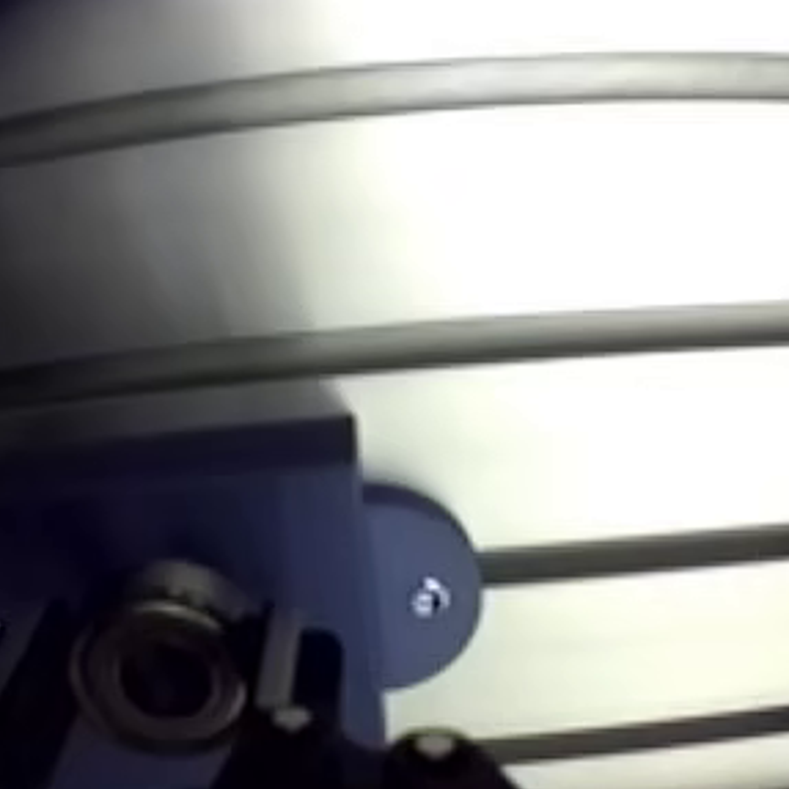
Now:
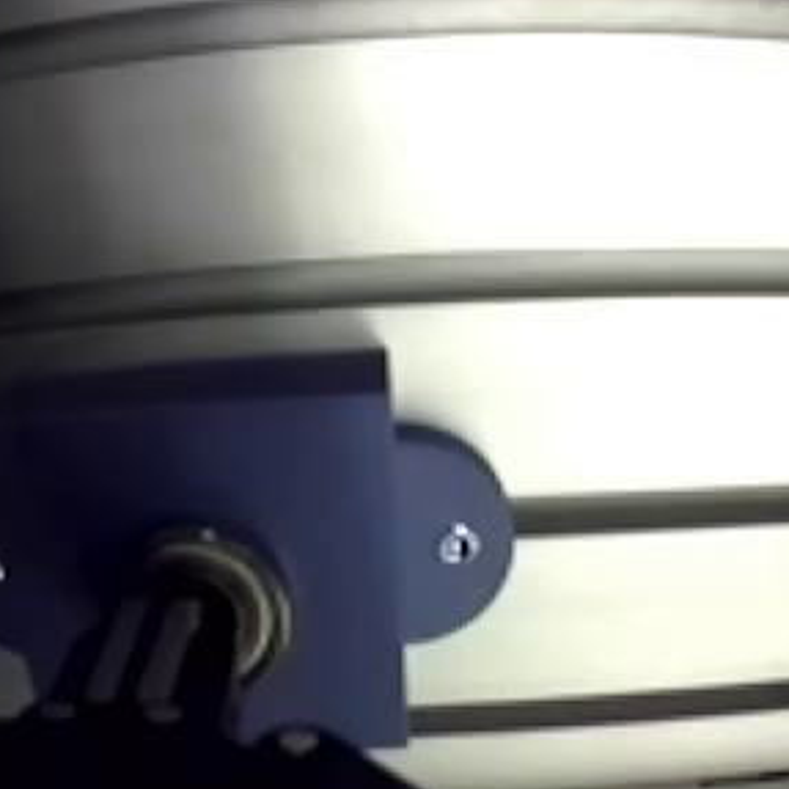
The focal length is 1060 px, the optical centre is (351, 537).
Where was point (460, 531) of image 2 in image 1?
[431, 585]
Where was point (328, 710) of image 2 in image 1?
hidden
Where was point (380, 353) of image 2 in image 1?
[348, 419]
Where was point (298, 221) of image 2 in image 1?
[284, 295]
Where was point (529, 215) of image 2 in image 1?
[497, 283]
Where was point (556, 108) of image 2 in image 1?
[521, 179]
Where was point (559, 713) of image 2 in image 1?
[544, 747]
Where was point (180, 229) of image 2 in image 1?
[164, 307]
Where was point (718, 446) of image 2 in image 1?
[688, 493]
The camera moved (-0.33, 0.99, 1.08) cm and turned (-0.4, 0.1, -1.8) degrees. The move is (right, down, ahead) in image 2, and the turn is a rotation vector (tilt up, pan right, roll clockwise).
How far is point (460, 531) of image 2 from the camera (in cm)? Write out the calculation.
In image 1: (431, 585)
Lens distortion: small
Corrected for the turn = (431, 585) rotated by (0.4, -0.1, 1.8) degrees = (428, 580)
Parallax in y = 580 − 531 = 49 px
Pixels from centre = 580 − 537 = 43 px
Depth = (focal length × move down − pixels from centre × move ahead) / parallax = (1060 × 0.99 − 43 × 1.08) / 49 = (1049.4 − 46.44) / 49 = 1002.96 / 49 = 20.5 cm
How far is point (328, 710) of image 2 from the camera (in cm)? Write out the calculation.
In image 1: hidden, so can't triangulate
Depth by eye ≈ 20.4 cm
